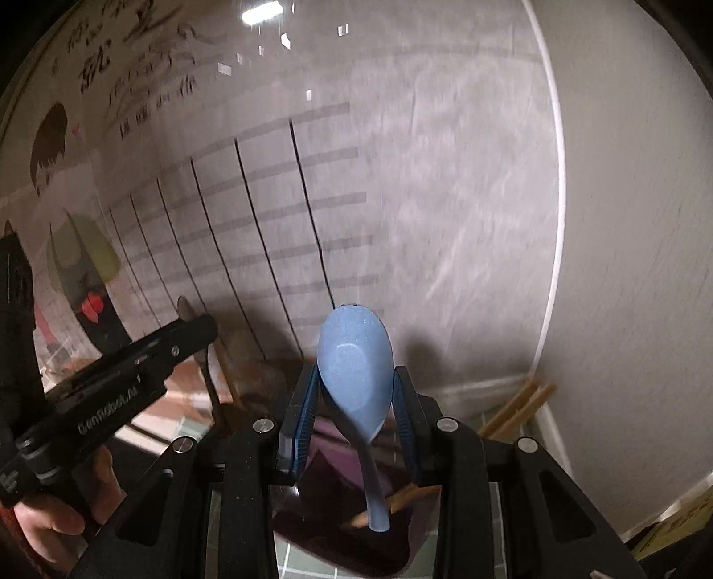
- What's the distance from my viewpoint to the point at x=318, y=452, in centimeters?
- 18.5 cm
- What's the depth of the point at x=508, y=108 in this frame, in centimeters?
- 12.4 cm
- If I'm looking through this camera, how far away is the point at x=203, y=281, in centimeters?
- 21.2 cm
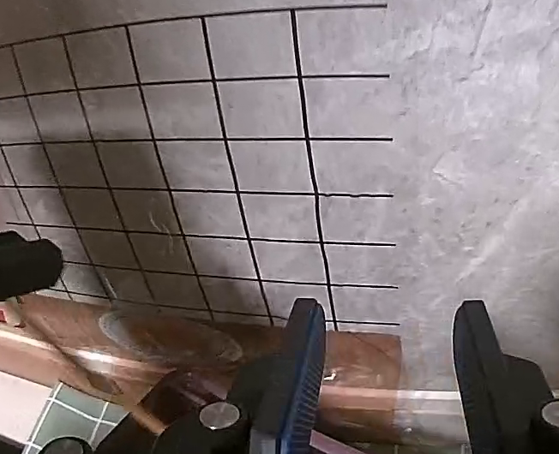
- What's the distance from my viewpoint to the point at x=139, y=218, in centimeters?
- 30.2 cm
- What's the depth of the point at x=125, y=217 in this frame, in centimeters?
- 30.4 cm
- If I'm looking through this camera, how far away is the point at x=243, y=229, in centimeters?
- 28.4 cm
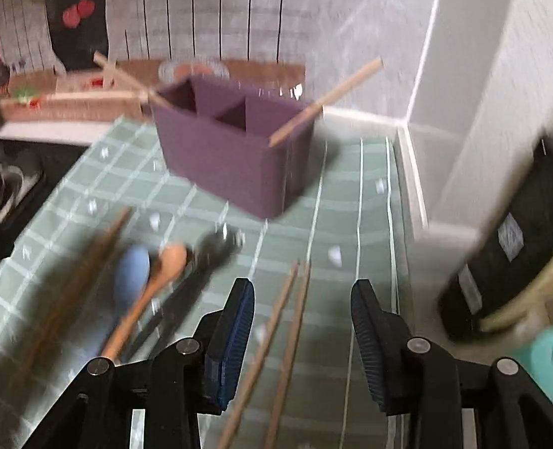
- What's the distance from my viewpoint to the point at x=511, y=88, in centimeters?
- 15.0 cm
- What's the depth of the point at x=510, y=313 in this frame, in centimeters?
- 18.1 cm
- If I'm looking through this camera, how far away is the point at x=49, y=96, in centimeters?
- 47.1 cm
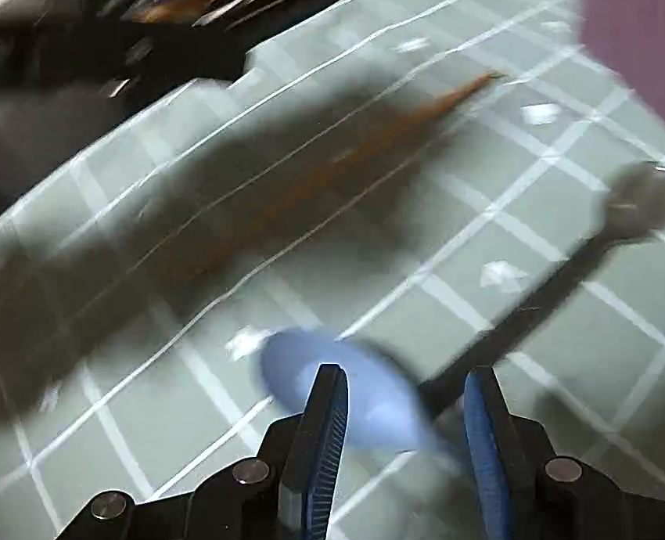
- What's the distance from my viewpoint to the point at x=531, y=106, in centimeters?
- 24.1 cm
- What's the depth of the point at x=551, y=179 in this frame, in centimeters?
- 21.3 cm
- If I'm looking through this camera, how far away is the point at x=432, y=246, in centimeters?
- 20.5 cm
